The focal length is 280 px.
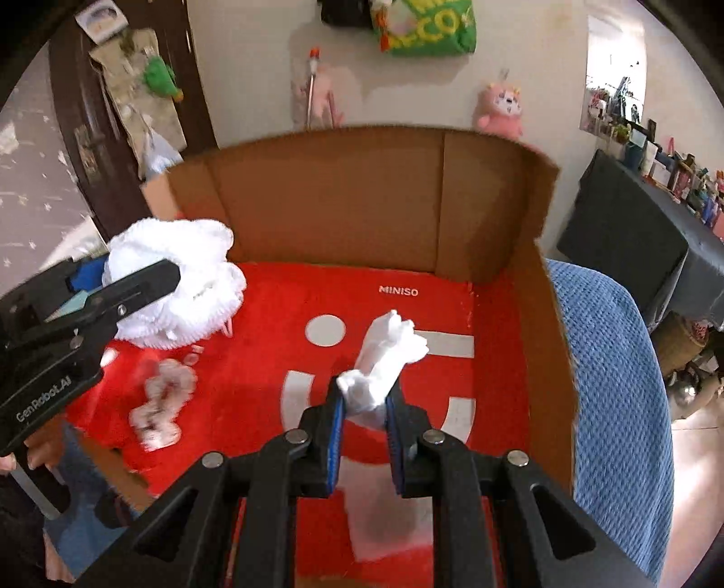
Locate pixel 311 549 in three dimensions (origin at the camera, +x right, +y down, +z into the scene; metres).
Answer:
(-0.031, 0.140, 0.119)

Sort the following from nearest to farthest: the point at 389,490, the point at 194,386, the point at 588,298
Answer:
the point at 389,490 < the point at 194,386 < the point at 588,298

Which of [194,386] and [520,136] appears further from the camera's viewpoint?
[520,136]

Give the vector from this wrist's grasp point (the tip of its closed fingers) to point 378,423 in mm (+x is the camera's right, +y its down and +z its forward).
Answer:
(5, 8, -23)

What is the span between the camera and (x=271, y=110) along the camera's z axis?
0.99 meters

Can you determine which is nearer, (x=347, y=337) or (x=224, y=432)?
(x=224, y=432)

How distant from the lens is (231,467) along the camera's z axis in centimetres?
6.3

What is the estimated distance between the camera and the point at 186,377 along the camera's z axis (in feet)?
0.61

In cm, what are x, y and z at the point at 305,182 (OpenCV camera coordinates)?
(-4.8, -10.9, 20.9)

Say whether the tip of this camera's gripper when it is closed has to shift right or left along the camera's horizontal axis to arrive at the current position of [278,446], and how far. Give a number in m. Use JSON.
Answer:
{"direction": "left", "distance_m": 0.025}

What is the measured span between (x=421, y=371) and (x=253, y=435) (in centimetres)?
13.1

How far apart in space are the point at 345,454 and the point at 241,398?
89 millimetres

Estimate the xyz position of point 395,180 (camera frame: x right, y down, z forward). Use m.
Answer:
(0.025, -0.101, 0.192)

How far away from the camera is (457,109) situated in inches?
31.40

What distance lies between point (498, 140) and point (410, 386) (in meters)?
0.18

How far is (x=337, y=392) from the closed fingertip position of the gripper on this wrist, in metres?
0.03

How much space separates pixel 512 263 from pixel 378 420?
7.25 inches

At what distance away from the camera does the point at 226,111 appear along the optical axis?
102.1cm

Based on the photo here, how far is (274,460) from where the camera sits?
64mm

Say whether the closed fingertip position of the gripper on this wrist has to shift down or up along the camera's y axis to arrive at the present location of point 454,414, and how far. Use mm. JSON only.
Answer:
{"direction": "down", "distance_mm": 32}

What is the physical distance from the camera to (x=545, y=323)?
0.14 meters

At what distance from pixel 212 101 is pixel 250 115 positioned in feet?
0.92

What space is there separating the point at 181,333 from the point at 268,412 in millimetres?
84

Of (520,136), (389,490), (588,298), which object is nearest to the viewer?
(389,490)

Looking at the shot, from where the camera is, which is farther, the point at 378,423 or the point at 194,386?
the point at 194,386

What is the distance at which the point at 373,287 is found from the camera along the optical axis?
25.3 centimetres

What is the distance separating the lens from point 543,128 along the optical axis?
71.4 cm
